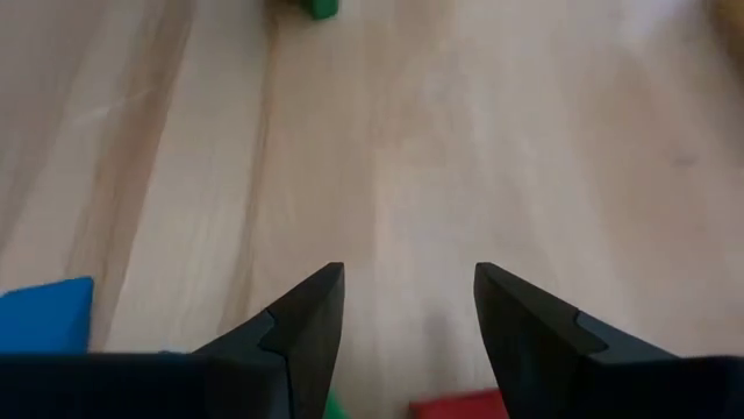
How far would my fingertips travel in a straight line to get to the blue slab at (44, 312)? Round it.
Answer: 0.12 m
